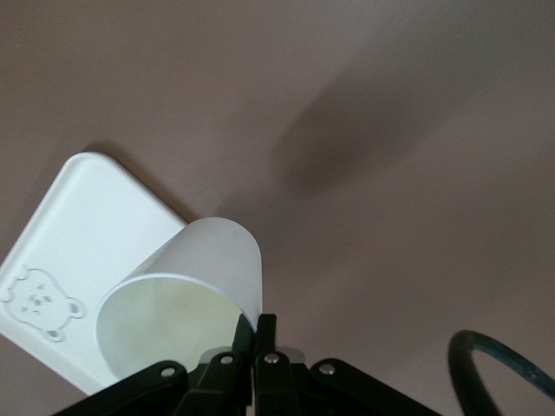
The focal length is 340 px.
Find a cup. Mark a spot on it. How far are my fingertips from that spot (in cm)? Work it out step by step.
Where the fingertips would meet: pixel (257, 331), depth ≈ 16.4 cm
Cup: pixel (176, 309), depth ≈ 19.6 cm
Forward = object depth − fingertip depth = 19.6 − 16.4 = 3.2 cm
Right of the fingertips ≈ -5.0 cm
Down from the fingertips ≈ -0.1 cm
Straight-line distance = √(forward² + right² + down²) = √(3.2² + (-5.0)² + (-0.1)²) = 5.9 cm
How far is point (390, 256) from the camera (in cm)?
30.4
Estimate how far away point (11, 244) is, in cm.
36.8
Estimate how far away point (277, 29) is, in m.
0.25
